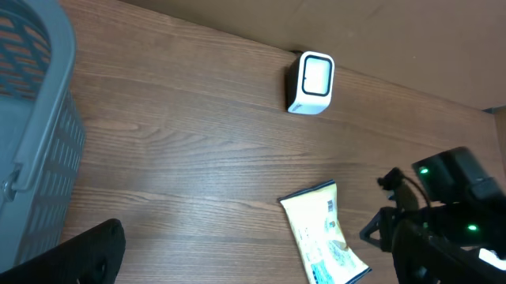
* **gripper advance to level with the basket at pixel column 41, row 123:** 11 centimeters.
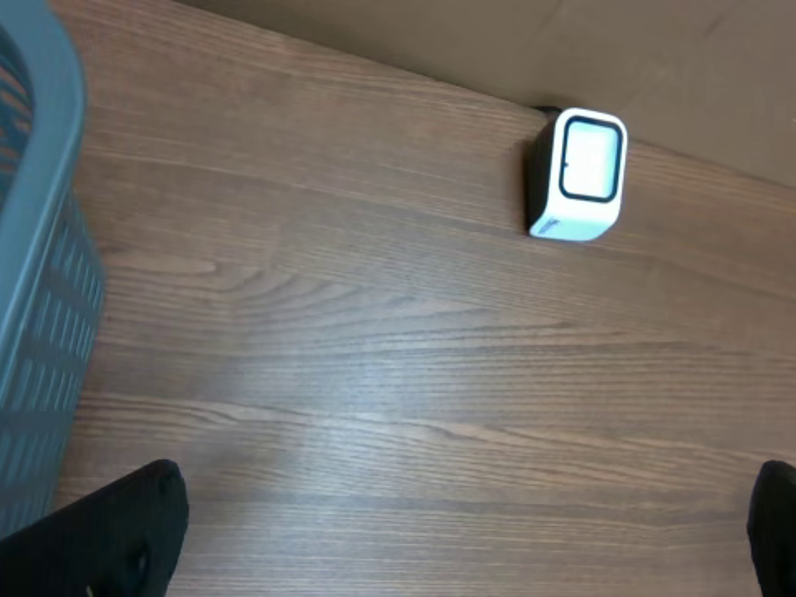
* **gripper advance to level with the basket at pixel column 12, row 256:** 11 centimeters.
